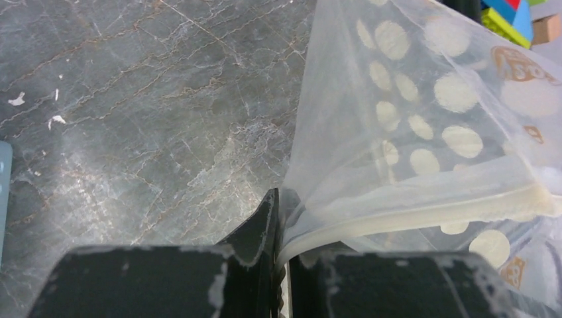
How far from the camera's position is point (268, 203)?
4.71 inches

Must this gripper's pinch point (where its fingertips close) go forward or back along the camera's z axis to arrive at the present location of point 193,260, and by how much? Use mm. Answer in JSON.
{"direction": "back", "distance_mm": 116}

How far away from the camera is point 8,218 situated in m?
0.202

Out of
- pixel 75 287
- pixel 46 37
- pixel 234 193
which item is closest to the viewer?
pixel 75 287

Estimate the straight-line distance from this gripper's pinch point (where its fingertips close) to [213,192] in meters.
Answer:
0.128

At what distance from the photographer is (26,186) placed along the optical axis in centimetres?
20.3

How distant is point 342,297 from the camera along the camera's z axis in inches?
1.21

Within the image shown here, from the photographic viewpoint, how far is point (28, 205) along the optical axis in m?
0.205

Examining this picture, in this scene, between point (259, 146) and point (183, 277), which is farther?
point (259, 146)

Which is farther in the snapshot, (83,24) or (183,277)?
(83,24)

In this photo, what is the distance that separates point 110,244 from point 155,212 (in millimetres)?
41

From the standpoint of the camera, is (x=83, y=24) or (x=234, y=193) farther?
(x=234, y=193)

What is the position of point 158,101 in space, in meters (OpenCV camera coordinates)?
(-0.102, -0.047, 0.230)

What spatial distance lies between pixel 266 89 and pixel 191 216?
0.439 ft

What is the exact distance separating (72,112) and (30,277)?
127mm

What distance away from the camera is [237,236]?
87mm

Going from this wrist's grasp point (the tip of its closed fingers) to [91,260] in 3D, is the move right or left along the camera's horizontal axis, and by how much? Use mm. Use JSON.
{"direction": "left", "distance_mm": 21}

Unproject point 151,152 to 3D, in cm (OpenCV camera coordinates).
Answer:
(-11.0, -0.6, 23.4)

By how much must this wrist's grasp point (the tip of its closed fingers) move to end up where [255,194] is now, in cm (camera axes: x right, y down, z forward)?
(-2.7, 1.5, 12.7)

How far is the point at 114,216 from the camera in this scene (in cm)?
22.9

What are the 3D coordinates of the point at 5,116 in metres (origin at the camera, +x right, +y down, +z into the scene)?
(-0.190, -0.030, 0.193)

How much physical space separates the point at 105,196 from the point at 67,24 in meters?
0.127

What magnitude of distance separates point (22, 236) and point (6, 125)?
0.081m

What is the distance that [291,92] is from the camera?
0.276 meters

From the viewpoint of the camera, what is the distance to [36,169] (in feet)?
0.671

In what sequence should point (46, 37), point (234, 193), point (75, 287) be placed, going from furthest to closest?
point (234, 193) → point (46, 37) → point (75, 287)

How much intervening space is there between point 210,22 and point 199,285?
0.248m
